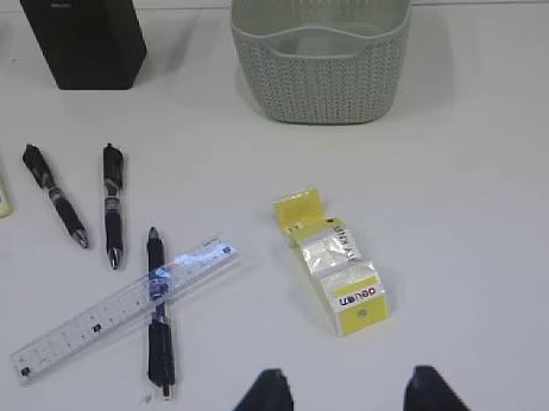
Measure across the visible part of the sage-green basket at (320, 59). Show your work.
True size ≈ 13.6 cm
Opposite edges: (241, 61), (402, 61)
Apparent size = 402 - 241 = 161 px
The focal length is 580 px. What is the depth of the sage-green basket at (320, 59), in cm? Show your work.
Depth = focal length × true size / apparent size = 580 × 13.6 / 161 = 49.0 cm
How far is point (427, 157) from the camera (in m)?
0.51
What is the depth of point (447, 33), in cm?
63.2
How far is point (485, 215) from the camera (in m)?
0.46
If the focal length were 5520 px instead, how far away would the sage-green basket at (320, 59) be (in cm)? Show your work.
Depth = focal length × true size / apparent size = 5520 × 13.6 / 161 = 466.3 cm
